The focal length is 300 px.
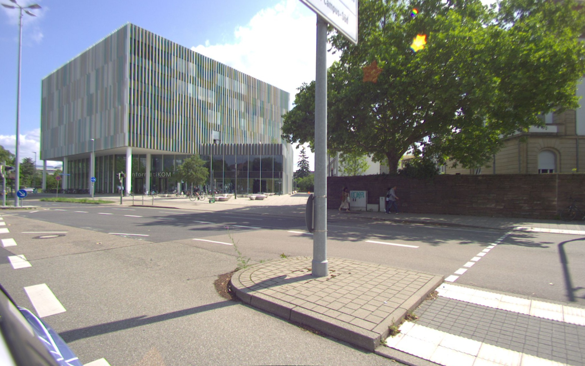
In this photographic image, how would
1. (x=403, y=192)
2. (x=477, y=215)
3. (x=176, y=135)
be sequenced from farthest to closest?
(x=176, y=135), (x=403, y=192), (x=477, y=215)

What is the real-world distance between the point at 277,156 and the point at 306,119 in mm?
42501

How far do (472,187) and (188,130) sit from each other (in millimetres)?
52358

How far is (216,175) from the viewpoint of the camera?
6122cm

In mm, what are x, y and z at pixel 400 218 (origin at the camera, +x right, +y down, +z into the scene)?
(6002, 1918, 16270)

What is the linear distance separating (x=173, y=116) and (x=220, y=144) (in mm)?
9967

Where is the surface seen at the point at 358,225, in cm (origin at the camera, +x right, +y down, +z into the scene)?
(303, 182, 1309)

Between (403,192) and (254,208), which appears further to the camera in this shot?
(254,208)

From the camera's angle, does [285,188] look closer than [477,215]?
No

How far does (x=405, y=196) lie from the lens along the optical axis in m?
19.3

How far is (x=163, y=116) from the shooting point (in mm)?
55051

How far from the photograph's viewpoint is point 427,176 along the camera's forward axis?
18.5m

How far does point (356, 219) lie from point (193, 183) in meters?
30.8

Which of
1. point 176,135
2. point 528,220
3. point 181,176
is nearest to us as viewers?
point 528,220

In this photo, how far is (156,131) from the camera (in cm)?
5409

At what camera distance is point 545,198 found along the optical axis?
15.5 meters

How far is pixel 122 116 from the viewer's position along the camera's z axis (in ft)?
166

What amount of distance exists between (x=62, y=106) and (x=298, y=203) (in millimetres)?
66591

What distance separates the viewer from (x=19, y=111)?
71.5 feet

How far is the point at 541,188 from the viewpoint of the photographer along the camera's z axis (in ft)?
51.1

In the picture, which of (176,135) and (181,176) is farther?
(176,135)

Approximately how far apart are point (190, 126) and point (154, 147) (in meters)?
8.72

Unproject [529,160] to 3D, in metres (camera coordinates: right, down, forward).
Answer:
(20.60, -1.74, 25.96)
